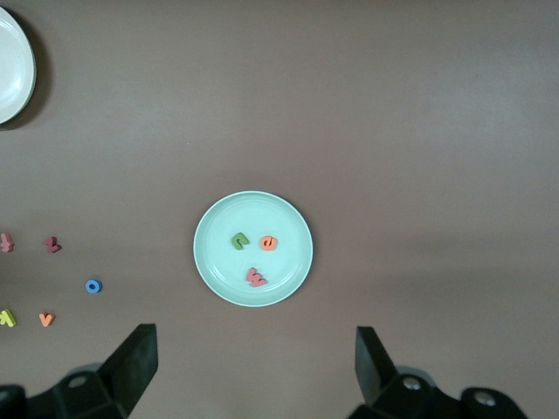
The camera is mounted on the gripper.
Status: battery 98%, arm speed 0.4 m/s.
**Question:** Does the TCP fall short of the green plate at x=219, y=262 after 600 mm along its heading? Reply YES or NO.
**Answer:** NO

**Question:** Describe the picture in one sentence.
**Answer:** A turquoise plate holding three small colourful letters sits on a grey-brown surface, with more letters to the left, part of another plate at the top left, and dark gripper fingers at the bottom.

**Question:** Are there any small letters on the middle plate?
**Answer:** Yes, there are.

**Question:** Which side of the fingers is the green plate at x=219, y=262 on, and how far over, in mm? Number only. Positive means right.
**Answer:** -93

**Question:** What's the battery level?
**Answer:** 98%

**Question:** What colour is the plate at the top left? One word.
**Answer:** White

